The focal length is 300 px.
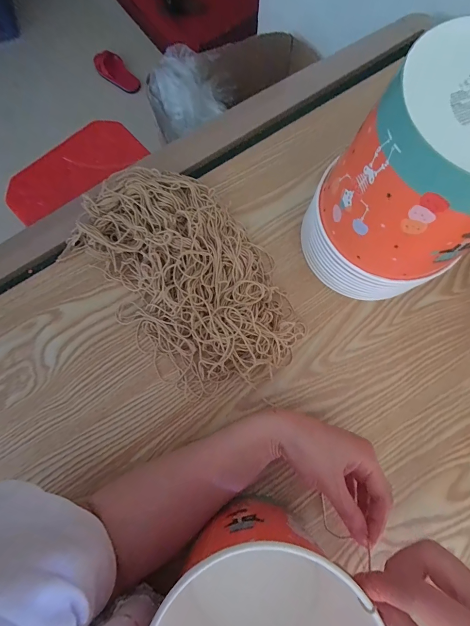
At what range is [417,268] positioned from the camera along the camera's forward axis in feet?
0.921

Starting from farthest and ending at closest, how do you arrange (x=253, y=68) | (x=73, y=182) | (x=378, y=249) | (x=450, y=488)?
(x=253, y=68) > (x=73, y=182) > (x=450, y=488) > (x=378, y=249)

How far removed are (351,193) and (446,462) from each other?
0.311 m

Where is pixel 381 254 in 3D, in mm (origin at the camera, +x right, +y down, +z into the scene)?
(132, -53, 271)

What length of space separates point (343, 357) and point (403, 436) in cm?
10.8

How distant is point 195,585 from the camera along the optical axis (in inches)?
12.15

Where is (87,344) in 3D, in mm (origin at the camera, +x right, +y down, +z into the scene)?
(-177, 38, 362)

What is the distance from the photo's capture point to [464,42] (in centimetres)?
20.6

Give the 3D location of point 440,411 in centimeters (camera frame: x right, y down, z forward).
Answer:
(23.6, 11.3, 34.7)

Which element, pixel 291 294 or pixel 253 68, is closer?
pixel 291 294

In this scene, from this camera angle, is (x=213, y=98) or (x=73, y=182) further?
(x=213, y=98)

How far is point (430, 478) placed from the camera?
1.090ft

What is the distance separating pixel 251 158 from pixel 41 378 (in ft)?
1.264

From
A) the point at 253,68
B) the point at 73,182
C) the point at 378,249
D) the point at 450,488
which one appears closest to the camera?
the point at 378,249

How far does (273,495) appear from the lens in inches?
13.00

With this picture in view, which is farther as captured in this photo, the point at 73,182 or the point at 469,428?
the point at 73,182

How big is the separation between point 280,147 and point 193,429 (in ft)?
1.268

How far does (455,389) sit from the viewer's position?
1.157ft

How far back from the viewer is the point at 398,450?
0.340m

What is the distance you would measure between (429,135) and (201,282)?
0.236 metres

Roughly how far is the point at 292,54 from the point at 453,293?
2.464ft

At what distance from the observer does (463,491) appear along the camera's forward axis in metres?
0.330

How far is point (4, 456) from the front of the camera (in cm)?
33.6
